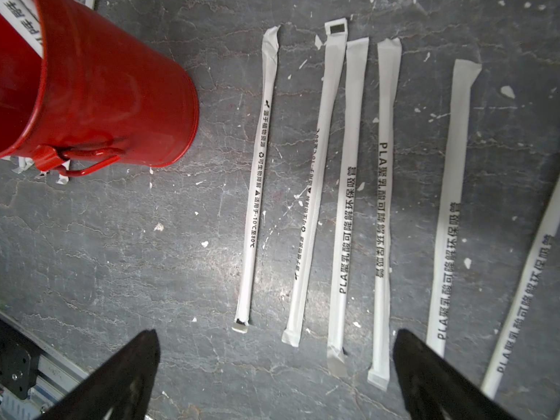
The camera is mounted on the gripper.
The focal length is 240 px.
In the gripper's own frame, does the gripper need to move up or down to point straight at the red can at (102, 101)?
up
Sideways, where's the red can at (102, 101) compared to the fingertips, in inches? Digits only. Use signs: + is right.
-3.9
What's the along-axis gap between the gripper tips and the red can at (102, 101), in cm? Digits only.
8.1
